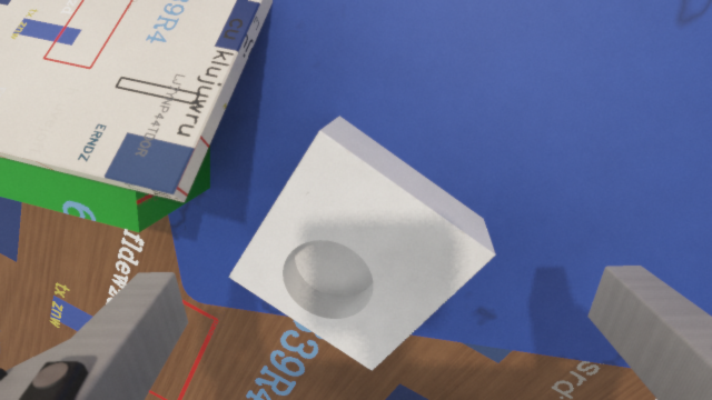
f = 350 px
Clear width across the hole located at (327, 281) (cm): 3.3
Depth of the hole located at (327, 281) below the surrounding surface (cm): 1.3
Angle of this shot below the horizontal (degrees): 65
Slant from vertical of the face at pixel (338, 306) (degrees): 0
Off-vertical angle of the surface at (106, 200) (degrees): 90
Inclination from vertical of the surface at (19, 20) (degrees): 47
